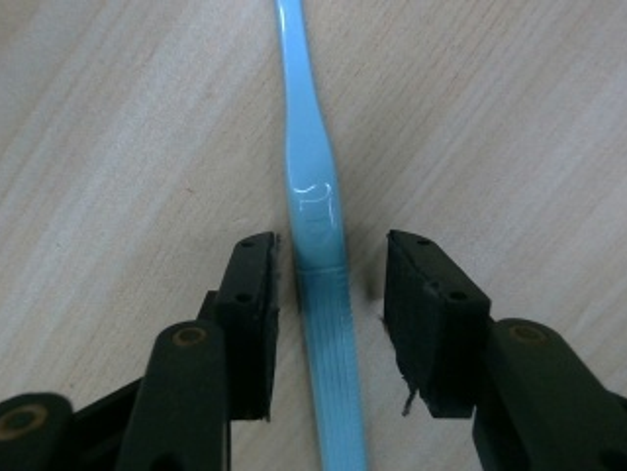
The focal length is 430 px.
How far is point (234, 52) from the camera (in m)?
0.10
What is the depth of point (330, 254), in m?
0.11
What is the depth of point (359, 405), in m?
0.12
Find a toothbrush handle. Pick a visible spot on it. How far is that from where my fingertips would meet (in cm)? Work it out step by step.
Where the fingertips would meet: at (336, 260), depth ≈ 11.2 cm
Toothbrush handle: at (314, 197), depth ≈ 10.3 cm
Forward = object depth - fingertip depth = 10.3 - 11.2 = -0.9 cm
Right of the fingertips ≈ -0.6 cm
Down from the fingertips ≈ -1.6 cm
Total distance = √(forward² + right² + down²) = √((-0.9)² + (-0.6)² + (-1.6)²) = 1.9 cm
